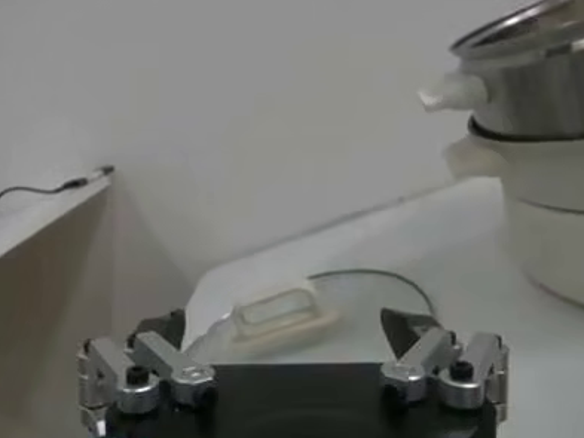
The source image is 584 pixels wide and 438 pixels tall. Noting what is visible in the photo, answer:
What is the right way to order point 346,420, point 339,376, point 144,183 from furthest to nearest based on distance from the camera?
point 144,183, point 339,376, point 346,420

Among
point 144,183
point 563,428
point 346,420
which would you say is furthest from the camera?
point 144,183

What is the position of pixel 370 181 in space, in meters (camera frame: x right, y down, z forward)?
(0.119, -0.057, 0.756)

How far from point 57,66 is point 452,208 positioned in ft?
2.03

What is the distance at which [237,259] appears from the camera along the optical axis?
31.77 inches

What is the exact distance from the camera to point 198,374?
0.16 m

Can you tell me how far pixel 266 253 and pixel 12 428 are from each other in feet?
2.17

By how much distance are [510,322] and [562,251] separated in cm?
7.8

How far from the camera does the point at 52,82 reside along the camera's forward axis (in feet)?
2.38

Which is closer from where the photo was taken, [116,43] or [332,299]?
[332,299]

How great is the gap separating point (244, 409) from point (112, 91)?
26.81 inches

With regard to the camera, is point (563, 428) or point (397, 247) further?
point (397, 247)

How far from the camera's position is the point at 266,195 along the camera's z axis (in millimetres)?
770

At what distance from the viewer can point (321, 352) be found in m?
0.47

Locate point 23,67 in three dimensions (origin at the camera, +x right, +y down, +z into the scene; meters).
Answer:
(-0.418, -0.235, 0.721)

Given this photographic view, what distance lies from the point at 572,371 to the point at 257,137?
0.52 metres

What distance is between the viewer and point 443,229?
2.028ft

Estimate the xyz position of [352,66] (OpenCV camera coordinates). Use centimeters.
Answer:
(8.6, -21.9, 70.1)

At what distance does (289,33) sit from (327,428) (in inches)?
25.05

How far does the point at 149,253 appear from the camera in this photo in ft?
2.66

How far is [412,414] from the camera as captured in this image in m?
0.15

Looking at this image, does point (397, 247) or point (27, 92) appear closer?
point (397, 247)

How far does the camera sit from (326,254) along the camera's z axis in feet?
2.23
